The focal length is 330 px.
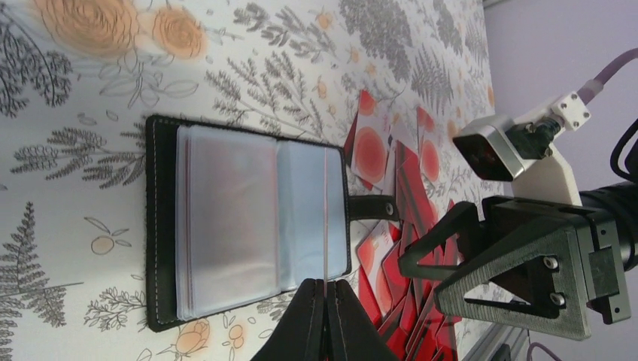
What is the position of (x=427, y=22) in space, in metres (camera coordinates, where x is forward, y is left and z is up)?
(0.462, -0.153, 0.225)

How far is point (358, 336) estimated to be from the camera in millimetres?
60

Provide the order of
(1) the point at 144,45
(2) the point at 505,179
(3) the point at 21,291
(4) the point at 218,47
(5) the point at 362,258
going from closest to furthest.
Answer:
(3) the point at 21,291, (1) the point at 144,45, (4) the point at 218,47, (2) the point at 505,179, (5) the point at 362,258

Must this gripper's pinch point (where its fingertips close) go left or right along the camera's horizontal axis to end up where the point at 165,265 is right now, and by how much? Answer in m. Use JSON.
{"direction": "left", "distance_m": 0.077}

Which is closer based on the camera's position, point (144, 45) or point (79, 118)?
point (79, 118)

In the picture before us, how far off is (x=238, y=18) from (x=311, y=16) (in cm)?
7.7

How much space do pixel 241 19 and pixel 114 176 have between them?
12.8cm

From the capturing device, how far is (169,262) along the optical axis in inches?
6.21

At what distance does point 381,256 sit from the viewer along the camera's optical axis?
304 millimetres

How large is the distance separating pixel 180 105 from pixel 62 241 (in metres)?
0.08

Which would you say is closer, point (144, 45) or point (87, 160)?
point (87, 160)

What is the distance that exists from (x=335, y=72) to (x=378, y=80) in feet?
0.25

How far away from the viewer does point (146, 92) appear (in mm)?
161

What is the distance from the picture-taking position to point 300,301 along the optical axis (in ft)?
0.24

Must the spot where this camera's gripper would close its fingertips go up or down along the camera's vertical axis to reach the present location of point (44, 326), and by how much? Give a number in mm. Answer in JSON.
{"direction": "down", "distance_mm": 22}

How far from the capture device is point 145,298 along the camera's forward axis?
0.498 ft

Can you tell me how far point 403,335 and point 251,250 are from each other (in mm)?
207

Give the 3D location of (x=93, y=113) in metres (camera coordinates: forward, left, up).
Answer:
(0.143, 0.101, 0.029)

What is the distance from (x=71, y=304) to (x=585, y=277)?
0.25m

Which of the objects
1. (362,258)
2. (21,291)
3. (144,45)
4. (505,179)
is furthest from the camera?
(362,258)

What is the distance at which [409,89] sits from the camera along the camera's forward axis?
39.4 centimetres

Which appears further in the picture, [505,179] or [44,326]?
[505,179]

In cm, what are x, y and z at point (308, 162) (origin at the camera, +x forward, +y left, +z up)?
(23.1, 0.8, 1.2)

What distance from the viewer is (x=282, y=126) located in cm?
22.9

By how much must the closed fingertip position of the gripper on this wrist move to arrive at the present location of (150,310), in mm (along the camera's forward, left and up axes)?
(56, 82, -27)

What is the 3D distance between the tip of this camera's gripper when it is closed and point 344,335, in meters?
0.04

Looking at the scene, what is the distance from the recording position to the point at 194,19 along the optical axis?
0.18m
